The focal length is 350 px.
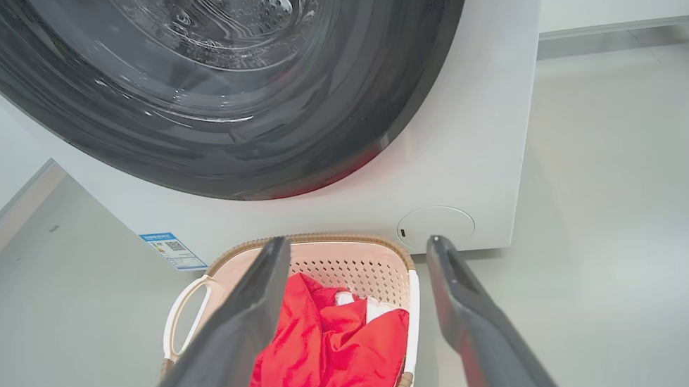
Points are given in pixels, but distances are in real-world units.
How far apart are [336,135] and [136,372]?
53.5cm

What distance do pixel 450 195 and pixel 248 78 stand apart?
0.283m

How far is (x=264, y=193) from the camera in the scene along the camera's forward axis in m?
0.439

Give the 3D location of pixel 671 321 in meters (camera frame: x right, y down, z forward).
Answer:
(0.438, 0.168, 0.406)

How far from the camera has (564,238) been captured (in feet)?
1.801

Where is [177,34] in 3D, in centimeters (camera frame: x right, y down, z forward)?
(-17.8, -17.0, 40.8)

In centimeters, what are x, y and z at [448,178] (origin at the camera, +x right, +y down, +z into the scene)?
(13.4, -1.9, 44.7)

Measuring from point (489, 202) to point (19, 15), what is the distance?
0.562 meters

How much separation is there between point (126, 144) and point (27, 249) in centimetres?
85.4

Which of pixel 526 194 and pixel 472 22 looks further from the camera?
pixel 526 194

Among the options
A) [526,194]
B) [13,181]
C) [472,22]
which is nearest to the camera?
[472,22]

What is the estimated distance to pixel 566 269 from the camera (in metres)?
0.506

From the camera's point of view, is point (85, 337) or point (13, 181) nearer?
point (85, 337)

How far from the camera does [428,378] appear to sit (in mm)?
441

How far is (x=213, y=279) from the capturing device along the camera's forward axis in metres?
0.473

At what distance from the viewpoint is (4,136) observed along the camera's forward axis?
109.9 cm

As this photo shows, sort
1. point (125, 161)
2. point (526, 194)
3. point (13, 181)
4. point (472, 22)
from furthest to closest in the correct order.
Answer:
point (13, 181)
point (526, 194)
point (125, 161)
point (472, 22)

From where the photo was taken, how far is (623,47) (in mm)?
938

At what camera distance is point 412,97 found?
1.156ft

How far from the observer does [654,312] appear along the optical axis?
421 millimetres

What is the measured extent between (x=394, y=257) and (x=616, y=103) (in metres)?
0.715

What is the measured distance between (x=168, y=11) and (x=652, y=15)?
1.041m

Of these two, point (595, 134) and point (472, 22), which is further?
point (595, 134)
